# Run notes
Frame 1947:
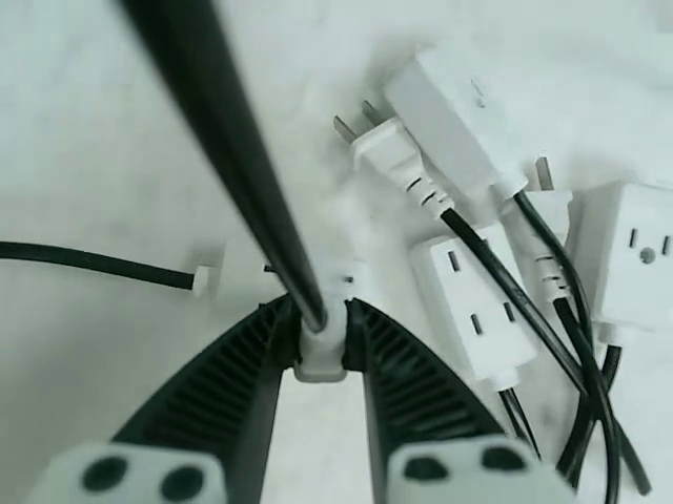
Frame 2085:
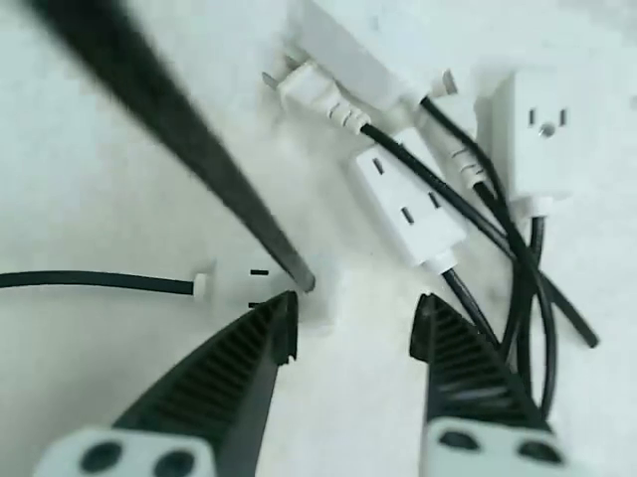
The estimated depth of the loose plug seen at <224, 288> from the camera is 18.0 cm.
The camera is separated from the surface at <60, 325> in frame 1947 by 15.5 cm.
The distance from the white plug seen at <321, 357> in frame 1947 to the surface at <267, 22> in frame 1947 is 12.4 cm.
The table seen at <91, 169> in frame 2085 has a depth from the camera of 18.2 cm.
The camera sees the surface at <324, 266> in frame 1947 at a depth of 16.6 cm.
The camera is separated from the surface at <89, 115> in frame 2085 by 18.4 cm.
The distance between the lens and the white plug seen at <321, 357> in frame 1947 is 12.2 cm.
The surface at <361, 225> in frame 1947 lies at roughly 17.0 cm from the camera.
